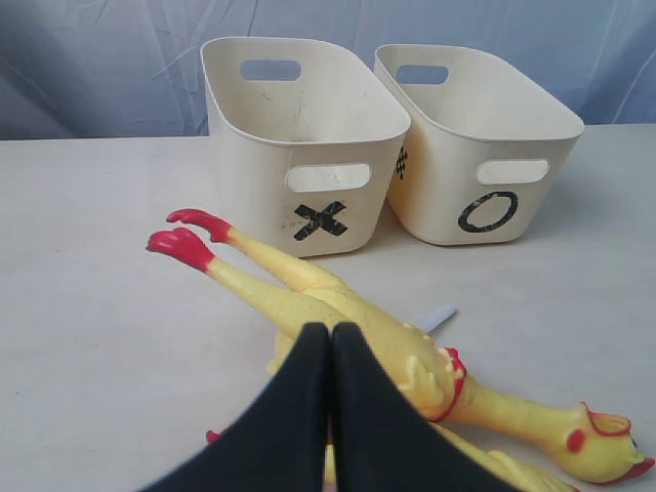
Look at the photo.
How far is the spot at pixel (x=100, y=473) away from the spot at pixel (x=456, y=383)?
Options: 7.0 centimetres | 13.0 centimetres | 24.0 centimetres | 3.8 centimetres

24.0 centimetres

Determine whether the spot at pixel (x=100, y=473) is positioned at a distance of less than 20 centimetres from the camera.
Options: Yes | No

No

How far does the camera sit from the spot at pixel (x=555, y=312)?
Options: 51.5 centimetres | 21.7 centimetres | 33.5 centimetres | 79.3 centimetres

51.5 centimetres

